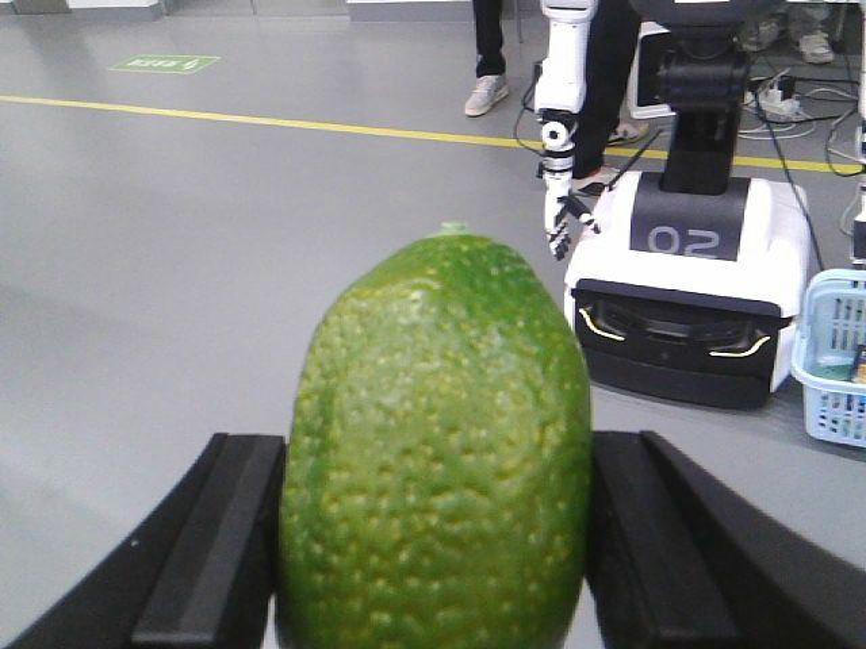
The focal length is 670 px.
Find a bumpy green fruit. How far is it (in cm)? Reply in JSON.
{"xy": [437, 487], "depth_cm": 9.8}
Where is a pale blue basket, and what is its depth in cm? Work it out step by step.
Position in the image: (831, 330)
Endpoints: (828, 271), (828, 441)
Apparent size = 441 − 271 = 170 px
Real size ≈ 31.9 cm
Distance = focal length × real size ÷ apparent size = 670 × 31.9 ÷ 170 = 125.7 cm
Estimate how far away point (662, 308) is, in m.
1.352
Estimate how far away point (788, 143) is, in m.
2.272
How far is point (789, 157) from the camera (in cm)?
220.3
